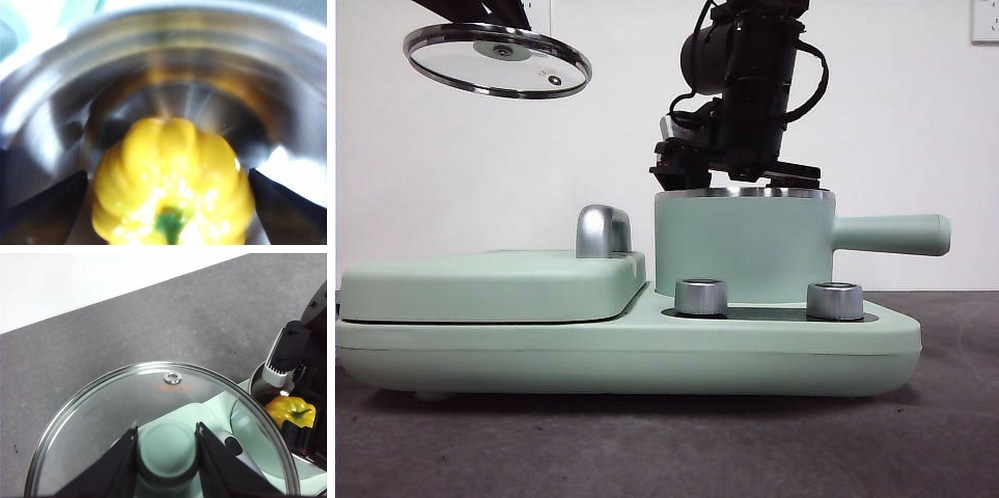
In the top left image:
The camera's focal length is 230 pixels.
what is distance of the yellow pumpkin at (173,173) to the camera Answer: 89 millimetres
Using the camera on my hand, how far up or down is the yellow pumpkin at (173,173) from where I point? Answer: up 21 millimetres
